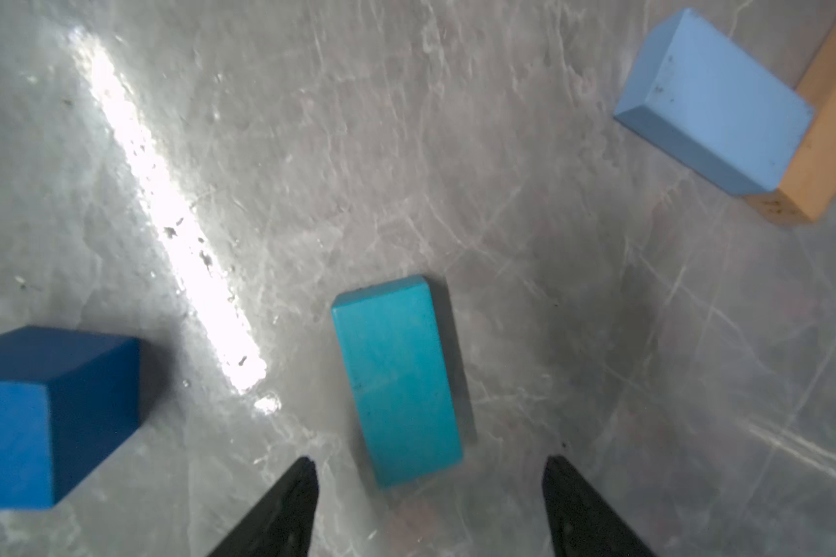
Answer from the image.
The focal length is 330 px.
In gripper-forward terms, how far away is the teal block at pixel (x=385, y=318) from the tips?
23 millimetres.
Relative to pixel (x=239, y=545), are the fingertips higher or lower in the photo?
Higher.
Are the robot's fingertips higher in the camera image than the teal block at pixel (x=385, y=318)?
No.
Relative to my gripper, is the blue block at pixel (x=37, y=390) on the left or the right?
Left.
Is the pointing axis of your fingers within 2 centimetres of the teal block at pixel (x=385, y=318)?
No.
